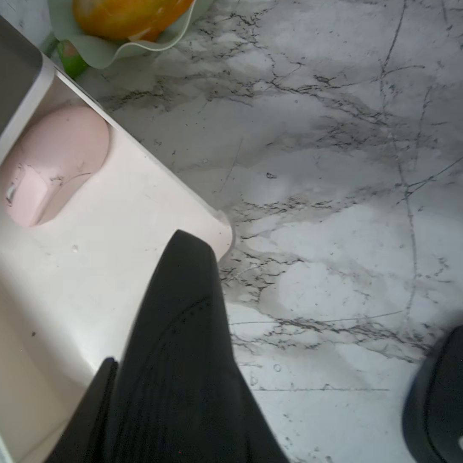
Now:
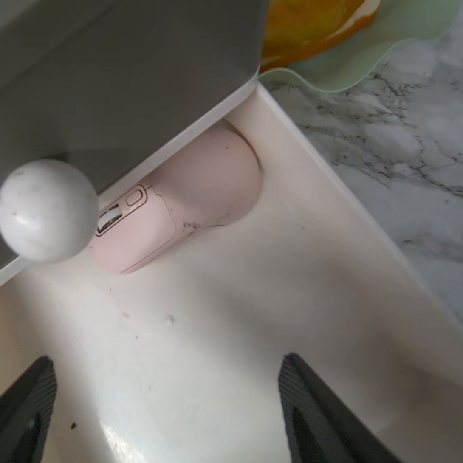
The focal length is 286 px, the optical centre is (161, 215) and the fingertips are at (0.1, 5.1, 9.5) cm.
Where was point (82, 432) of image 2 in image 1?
[40, 336]
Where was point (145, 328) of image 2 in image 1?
[61, 258]
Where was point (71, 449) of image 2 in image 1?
[35, 348]
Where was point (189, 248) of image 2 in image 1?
[77, 196]
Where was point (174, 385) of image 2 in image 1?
[86, 290]
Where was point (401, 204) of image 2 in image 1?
[262, 115]
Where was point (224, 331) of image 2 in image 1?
[109, 246]
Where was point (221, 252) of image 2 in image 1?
[97, 192]
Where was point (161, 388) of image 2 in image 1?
[79, 295]
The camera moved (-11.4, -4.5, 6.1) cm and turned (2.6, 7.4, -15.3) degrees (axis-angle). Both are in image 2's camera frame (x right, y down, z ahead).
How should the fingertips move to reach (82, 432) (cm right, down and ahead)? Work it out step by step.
Match in image 1: (40, 336)
Lens distortion: small
Without the rotation = (40, 336) rotated by (-2.6, -7.4, 15.3) degrees = (-42, 316)
Disparity in x = -42 - 82 = -124 px
Pixels from centre = -42 - 161 = -203 px
Depth = (focal length × move right - pixels from centre × move ahead) / disparity = (286 × (-11.4) - (-203) × 6.1) / (-124) = (-3260.4 - (-1238.3)) / (-124) = -2022.1 / (-124) = 16.3 cm
Right of the camera ≈ -4.5 cm
Down from the camera ≈ 11.6 cm
From the fingertips = (right, down, depth) - fingertips = (-4.5, 11.6, 16.3) - (0.1, 5.1, 9.5) = (-4.6, 6.5, 6.8) cm
Between the fingers? no
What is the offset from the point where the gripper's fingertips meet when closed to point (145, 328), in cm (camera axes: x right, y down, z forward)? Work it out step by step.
Match in image 1: (61, 258)
Lens distortion: small
Without the rotation = (61, 258) rotated by (-2.6, -7.4, 15.3) degrees = (7, 239)
Disparity in x = 7 - 145 = -138 px
Pixels from centre = 7 - 161 = -154 px
Depth = (focal length × move right - pixels from centre × move ahead) / disparity = (286 × (-11.4) - (-154) × 6.1) / (-138) = (-3260.4 - (-939.4)) / (-138) = -2321 / (-138) = 16.8 cm
Right of the camera ≈ -1.0 cm
Down from the camera ≈ 6.2 cm
From the fingertips = (right, down, depth) - fingertips = (-1.0, 6.2, 16.8) - (0.1, 5.1, 9.5) = (-1.1, 1.1, 7.3) cm
Between the fingers? no
